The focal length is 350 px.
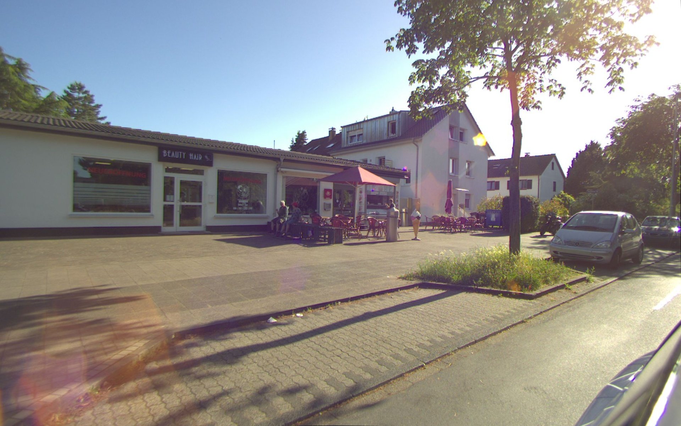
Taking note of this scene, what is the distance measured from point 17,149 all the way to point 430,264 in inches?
481

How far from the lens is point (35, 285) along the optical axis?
567 cm

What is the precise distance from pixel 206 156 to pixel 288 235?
174 inches

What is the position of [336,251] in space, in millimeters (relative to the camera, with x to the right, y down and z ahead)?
(14, 1196, 10317)

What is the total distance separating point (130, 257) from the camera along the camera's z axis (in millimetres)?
8370

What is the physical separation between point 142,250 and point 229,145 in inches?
263

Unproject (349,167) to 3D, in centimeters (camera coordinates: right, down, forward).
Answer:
(62, -173, 1546)

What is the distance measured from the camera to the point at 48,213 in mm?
10985

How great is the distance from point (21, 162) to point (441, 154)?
24.7m

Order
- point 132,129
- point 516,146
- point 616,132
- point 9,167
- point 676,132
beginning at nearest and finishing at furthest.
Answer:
point 516,146 → point 9,167 → point 132,129 → point 676,132 → point 616,132

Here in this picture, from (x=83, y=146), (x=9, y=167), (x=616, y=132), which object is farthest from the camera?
(x=616, y=132)

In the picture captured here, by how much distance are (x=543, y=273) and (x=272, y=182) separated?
37.6ft

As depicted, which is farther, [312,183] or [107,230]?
[312,183]

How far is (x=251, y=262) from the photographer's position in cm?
819

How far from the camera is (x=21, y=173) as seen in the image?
1059cm

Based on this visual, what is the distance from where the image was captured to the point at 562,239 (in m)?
10.8

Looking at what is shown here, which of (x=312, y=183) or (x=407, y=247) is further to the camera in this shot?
(x=312, y=183)

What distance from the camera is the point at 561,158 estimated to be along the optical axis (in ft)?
158

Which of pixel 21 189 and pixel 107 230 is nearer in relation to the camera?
pixel 21 189

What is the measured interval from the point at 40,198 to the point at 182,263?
22.0ft

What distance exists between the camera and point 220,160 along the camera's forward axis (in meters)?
14.4

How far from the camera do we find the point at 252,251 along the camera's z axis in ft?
32.5

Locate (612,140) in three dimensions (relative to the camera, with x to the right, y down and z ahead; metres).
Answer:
(19.48, -4.62, 24.83)
